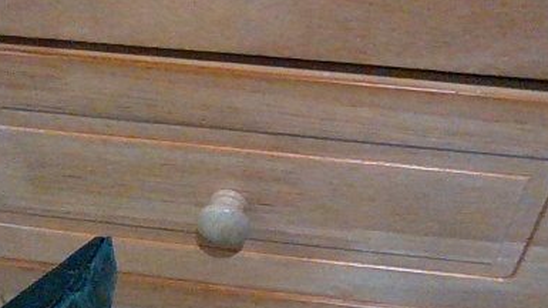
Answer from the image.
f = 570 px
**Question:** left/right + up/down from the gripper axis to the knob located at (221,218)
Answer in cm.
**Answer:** 4.1 centimeters left and 9.9 centimeters down

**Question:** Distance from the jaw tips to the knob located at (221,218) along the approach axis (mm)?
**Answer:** 142 millimeters

